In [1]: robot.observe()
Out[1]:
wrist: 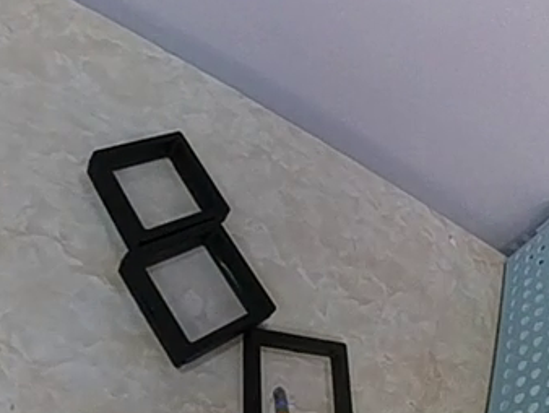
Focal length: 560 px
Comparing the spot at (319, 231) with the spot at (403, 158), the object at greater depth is the spot at (403, 158).
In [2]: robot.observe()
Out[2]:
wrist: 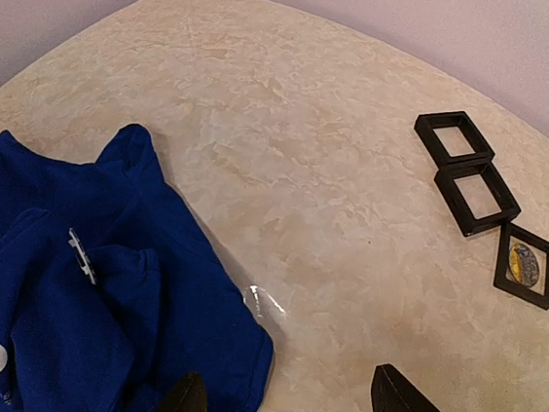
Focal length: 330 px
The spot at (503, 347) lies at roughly 21.3 centimeters from the camera.
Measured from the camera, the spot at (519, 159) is 32.3 centimeters away.
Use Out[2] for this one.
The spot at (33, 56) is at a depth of 49.6 centimeters.
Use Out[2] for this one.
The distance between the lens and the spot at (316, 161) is 31.7 centimeters.
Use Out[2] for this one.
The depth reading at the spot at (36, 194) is 28.5 centimeters.
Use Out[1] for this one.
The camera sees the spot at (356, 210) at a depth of 44.8 centimeters.
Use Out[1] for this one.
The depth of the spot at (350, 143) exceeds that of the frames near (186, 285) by 15.8 centimeters.
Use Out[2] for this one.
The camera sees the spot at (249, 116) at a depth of 35.3 centimeters.
